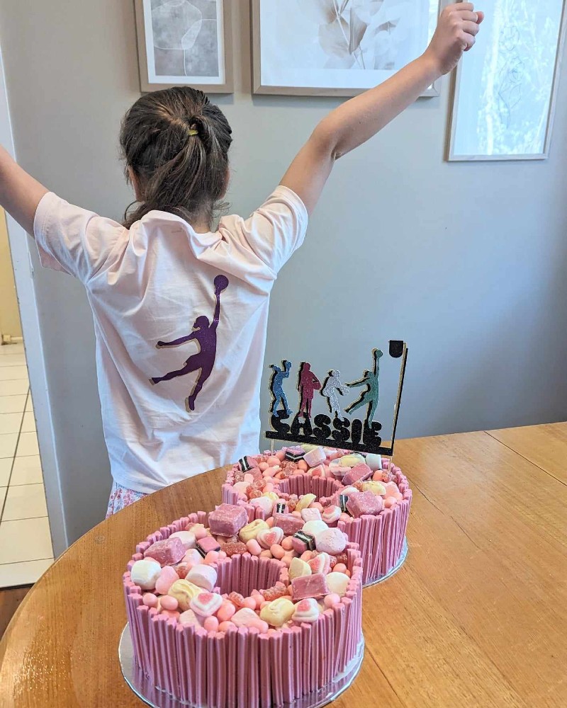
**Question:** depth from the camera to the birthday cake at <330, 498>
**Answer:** 0.937 m

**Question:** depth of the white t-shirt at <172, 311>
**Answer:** 1.039 m

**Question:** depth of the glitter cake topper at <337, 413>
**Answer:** 1.013 m

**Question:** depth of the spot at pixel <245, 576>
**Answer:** 0.843 m

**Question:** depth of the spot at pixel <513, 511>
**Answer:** 1.028 m

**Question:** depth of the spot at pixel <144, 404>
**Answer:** 1.081 m

